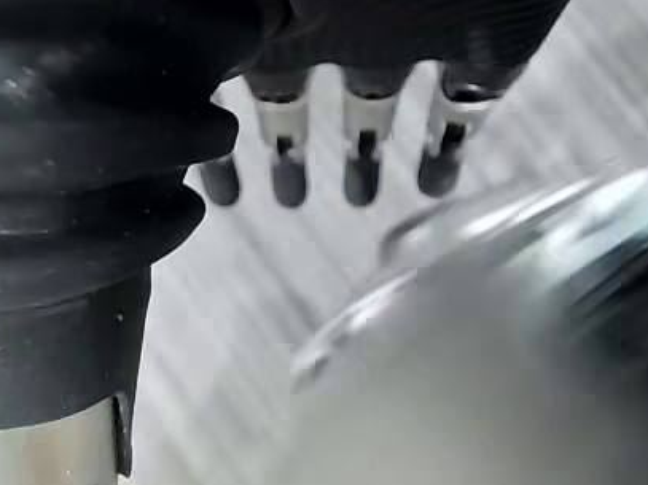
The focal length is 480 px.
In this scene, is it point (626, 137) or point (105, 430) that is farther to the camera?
point (626, 137)

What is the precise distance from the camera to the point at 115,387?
0.233 ft

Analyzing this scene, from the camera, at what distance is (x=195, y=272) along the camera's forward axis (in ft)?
2.012

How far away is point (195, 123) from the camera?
0.202ft

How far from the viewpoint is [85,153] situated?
0.162ft

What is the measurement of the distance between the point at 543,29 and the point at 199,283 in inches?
22.04

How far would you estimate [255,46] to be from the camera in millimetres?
68

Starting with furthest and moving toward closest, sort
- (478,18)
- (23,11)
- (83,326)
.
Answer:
(478,18), (83,326), (23,11)

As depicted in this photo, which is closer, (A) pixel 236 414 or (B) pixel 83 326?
(B) pixel 83 326

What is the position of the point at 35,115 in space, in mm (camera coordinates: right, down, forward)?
(-27, -12, 44)

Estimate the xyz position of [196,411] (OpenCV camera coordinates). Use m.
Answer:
(-0.169, 0.224, 0.621)

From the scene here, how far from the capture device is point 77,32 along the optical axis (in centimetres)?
4.4

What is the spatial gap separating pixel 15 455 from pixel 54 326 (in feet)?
0.070

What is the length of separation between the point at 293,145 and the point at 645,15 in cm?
54.6

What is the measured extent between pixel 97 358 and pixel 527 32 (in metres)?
0.097

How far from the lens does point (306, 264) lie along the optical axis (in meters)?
0.591

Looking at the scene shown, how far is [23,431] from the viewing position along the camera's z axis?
63 mm

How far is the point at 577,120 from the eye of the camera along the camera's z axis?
54.2cm

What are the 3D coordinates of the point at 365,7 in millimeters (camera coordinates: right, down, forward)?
(6, -37, 78)

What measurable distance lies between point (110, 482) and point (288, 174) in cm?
12.5

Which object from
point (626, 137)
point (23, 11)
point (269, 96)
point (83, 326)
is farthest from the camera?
point (626, 137)

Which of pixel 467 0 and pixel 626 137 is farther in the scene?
pixel 626 137

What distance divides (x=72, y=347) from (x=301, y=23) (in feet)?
0.184
